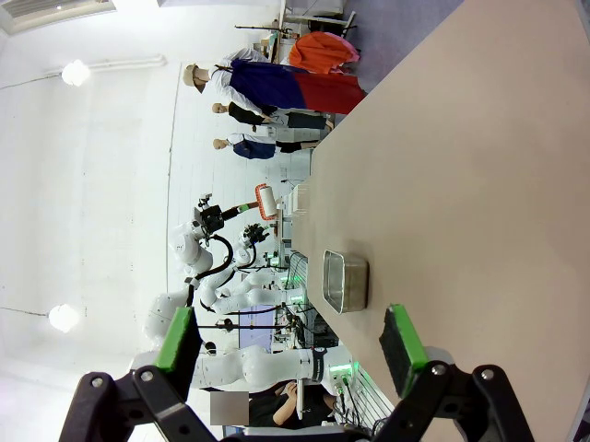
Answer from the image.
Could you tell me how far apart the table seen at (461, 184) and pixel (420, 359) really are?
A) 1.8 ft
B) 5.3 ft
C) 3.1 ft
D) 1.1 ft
D)
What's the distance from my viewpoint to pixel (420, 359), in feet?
0.3 ft
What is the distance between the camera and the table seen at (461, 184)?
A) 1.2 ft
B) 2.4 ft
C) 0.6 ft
A)
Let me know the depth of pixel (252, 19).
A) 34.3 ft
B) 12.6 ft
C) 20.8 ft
B)
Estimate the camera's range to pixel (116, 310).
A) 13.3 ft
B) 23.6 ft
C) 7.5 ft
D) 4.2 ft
A)
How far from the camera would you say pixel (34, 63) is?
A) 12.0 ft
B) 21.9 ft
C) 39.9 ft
A)
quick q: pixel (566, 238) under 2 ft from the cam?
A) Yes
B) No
A)
